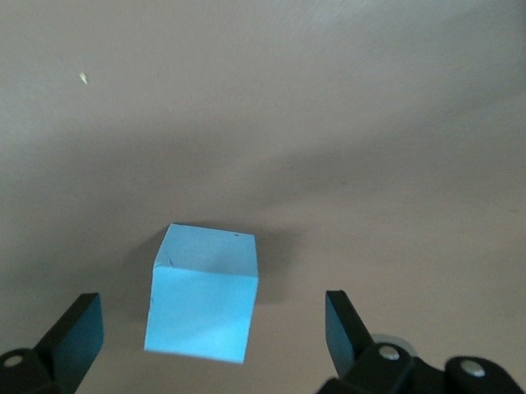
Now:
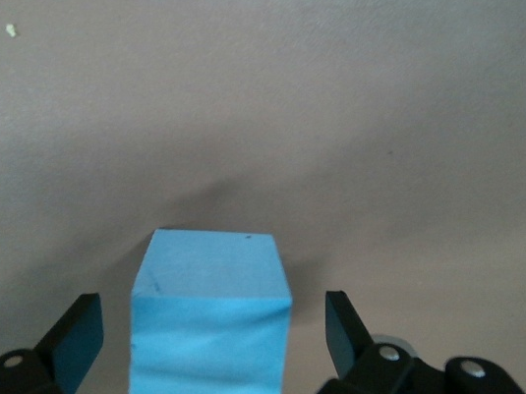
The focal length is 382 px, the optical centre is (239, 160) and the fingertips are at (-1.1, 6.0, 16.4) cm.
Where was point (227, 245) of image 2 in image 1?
[221, 239]
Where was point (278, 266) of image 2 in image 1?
[254, 256]
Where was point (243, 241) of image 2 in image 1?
[232, 237]
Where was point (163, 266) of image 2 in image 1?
[175, 249]
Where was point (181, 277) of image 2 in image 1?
[187, 257]
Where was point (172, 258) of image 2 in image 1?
[181, 245]
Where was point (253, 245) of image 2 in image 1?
[239, 240]
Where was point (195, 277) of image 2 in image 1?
[196, 258]
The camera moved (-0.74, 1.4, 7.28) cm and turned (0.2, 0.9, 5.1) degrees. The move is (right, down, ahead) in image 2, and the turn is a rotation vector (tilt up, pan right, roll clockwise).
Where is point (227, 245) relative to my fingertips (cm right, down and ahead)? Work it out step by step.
Match in image 1: (221, 239)
Lens distortion: small
Without the rotation = (221, 239) rotated by (-0.2, -0.9, -5.1) degrees = (222, 242)
Shift in x = 222 - 227 = -5 px, too small to triangulate
Depth ~ 17.8 cm
Right of the camera = (x - centre x) * depth / focal length = (227 - 239) * 17.8 / 382 = -0.6 cm
Down from the camera = (y - centre y) * depth / focal length = (245 - 160) * 17.8 / 382 = 4.0 cm
From the fingertips = (right, down, depth) - fingertips = (-0.6, 4.0, 17.8) - (-1.1, 6.0, 16.4) = (0.5, -2.0, 1.4) cm
Between the fingers? no
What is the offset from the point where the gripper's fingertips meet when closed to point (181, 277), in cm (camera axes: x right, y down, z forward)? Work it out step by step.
Match in image 1: (187, 257)
Lens distortion: small
Without the rotation = (187, 257) rotated by (-0.2, -0.9, -5.1) degrees = (190, 263)
Shift in y = 263 - 277 = -14 px
Pixels from centre = 263 - 160 = 103 px
Depth = (focal length * move down - pixels from centre * move ahead) / shift = (382 * 1.4 - 103 * 7.28) / (-14) = (534.8 - 749.84) / (-14) = -215.04 / (-14) = 15.4 cm
Right of the camera = (x - centre x) * depth / focal length = (181 - 239) * 15.4 / 382 = -2.3 cm
Down from the camera = (y - centre y) * depth / focal length = (277 - 160) * 15.4 / 382 = 4.7 cm
From the fingertips = (right, down, depth) - fingertips = (-2.3, 4.7, 15.4) - (-1.1, 6.0, 16.4) = (-1.2, -1.3, -1.0) cm
Between the fingers? maybe
